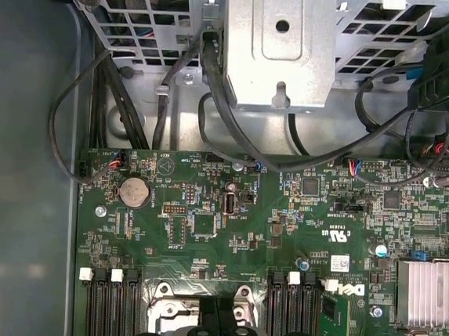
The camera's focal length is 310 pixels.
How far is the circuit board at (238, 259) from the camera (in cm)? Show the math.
True size ≈ 22.5 cm
Endpoints: (76, 254), (397, 265)
Size in the image = √((397 - 76)² + (265 - 254)²) = 321 px
Depth = focal length × true size / size in the image = 310 × 22.5 / 321 = 21.7 cm
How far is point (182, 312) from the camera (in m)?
0.209
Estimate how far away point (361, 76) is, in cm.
22.9
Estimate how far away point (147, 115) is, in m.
0.236
